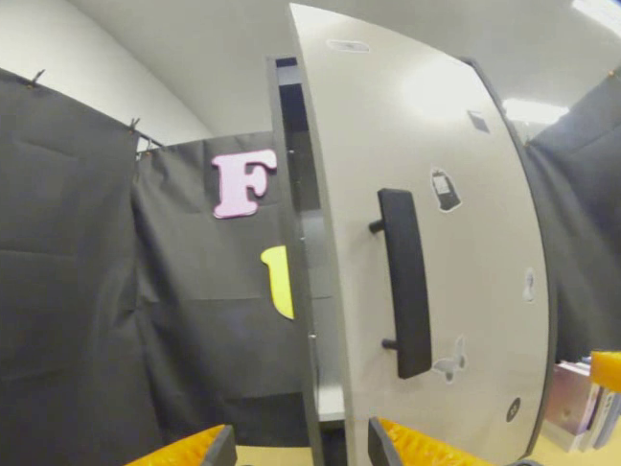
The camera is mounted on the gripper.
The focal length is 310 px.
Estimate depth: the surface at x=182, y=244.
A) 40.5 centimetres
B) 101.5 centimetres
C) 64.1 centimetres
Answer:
B
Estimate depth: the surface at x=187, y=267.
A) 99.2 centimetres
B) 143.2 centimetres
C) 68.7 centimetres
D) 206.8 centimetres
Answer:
A
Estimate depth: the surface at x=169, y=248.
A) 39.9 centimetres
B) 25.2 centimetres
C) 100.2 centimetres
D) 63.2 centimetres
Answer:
C
